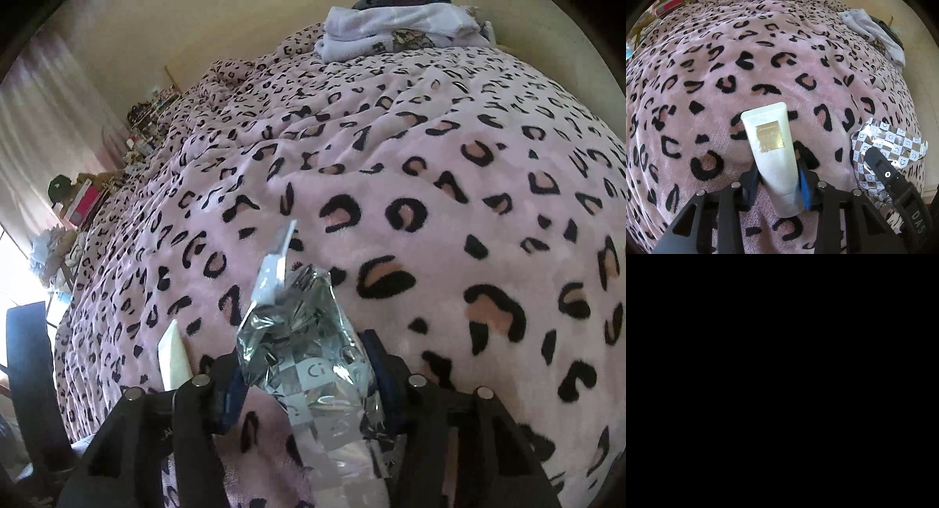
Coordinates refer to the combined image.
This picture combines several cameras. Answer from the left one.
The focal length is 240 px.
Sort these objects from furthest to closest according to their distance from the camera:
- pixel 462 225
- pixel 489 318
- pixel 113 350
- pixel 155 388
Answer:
pixel 113 350 → pixel 155 388 → pixel 462 225 → pixel 489 318

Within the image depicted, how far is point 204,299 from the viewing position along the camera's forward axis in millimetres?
202

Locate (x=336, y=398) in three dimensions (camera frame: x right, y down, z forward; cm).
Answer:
(1.0, 4.5, 7.5)

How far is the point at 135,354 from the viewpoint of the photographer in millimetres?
215

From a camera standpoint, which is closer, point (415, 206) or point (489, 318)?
point (489, 318)

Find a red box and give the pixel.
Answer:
(84,203)

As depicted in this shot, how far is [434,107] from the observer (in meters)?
0.20

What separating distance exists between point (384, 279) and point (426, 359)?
0.172 ft

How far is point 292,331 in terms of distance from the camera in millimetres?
88

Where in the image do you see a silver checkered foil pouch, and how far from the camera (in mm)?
[308,363], 83 mm

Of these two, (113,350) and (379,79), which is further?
(379,79)

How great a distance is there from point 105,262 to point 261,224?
1.633ft

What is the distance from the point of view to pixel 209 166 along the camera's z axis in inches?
12.93

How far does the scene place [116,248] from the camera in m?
0.43

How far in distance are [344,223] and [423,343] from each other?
101 mm

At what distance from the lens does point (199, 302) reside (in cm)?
20.3

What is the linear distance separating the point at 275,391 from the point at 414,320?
0.08 m

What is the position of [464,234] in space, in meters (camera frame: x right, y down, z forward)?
(0.096, -0.022, 0.123)

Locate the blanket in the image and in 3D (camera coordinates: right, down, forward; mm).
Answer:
(469, 176), at (123, -72, 143)

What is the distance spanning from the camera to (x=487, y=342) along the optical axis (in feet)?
0.30
